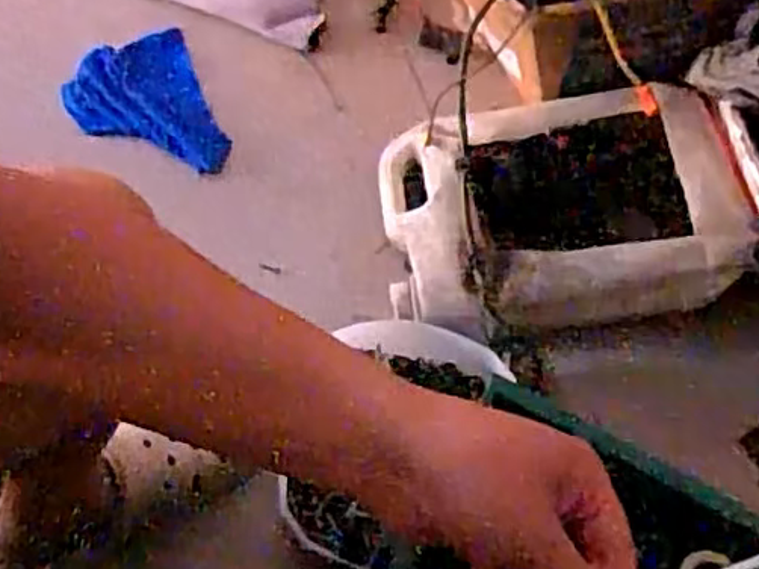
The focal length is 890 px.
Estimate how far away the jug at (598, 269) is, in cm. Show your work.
Opposite edges: (389, 241), (743, 186)
True size ≈ 37.7 cm
Size in pixels = √((743 − 389)² + (241 − 186)²) = 358 px
Distance = focal length × true size / size in pixels = 890 × 37.7 / 358 = 93.7 cm
